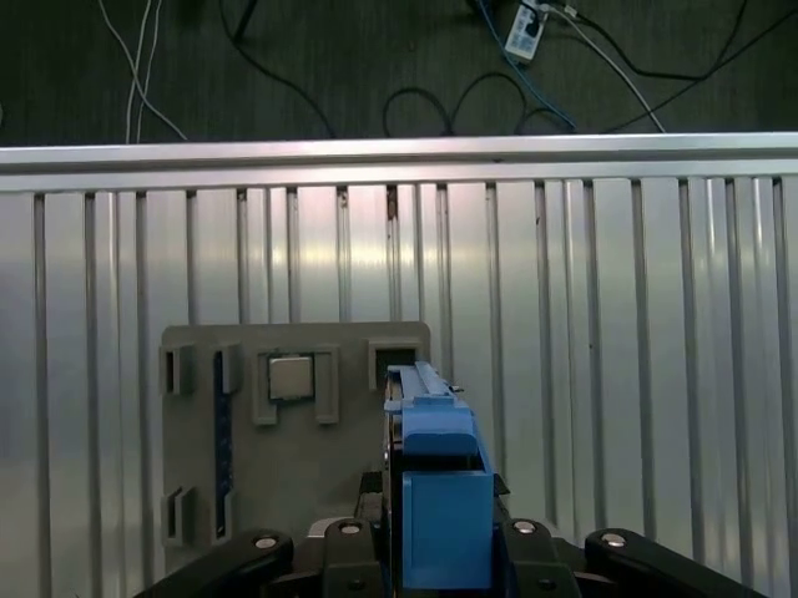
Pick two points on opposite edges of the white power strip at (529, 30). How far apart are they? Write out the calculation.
Real size ≈ 7.6 cm
Edges: (513, 25), (541, 35)
Apparent size = √((541 - 513)² + (35 - 25)²) = 30 px
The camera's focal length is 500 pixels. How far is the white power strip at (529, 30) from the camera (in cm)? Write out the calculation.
Depth = focal length × real size / apparent size = 500 × 7.6 / 30 = 126.7 cm
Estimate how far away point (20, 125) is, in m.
1.233
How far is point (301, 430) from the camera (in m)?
0.381
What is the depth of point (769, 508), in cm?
39.9
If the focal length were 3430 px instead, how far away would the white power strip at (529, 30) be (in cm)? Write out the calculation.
Depth = focal length × real size / apparent size = 3430 × 7.6 / 30 = 868.9 cm
